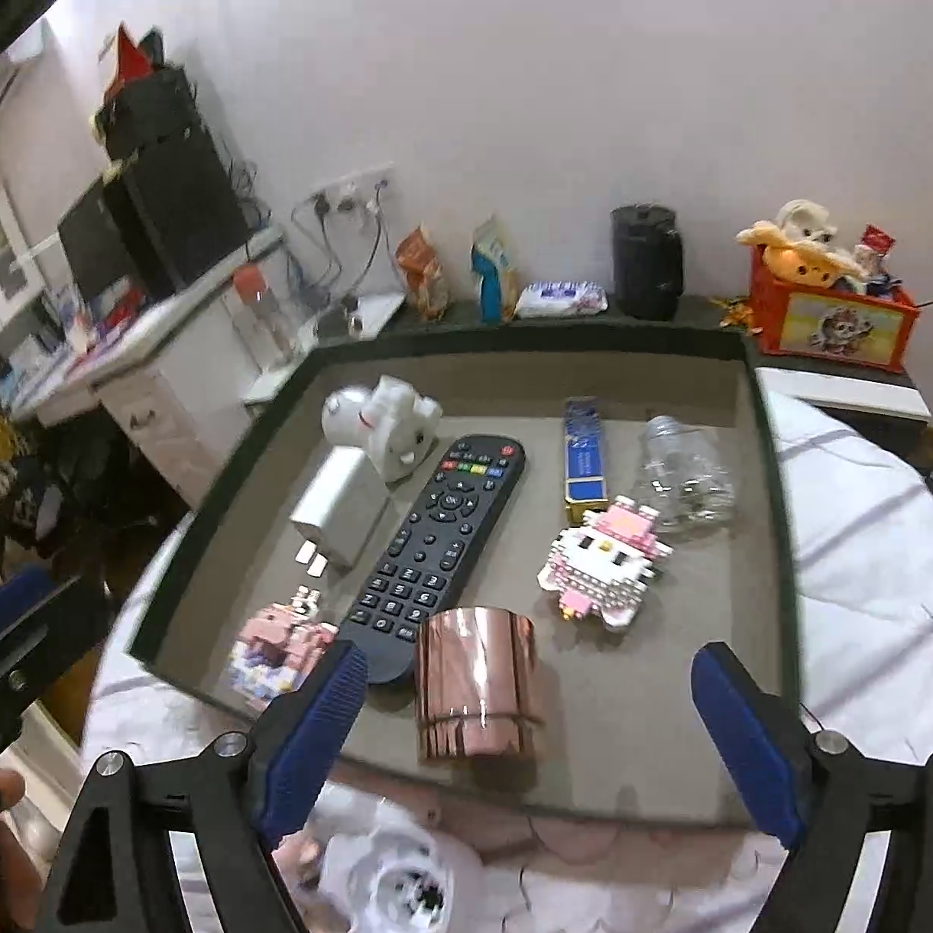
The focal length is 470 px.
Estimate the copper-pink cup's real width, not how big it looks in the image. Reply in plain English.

Probably around 0.040m.

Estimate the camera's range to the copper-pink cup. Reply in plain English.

Its depth is about 0.149m.

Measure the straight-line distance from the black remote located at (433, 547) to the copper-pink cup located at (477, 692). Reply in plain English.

They're about 0.086m apart.

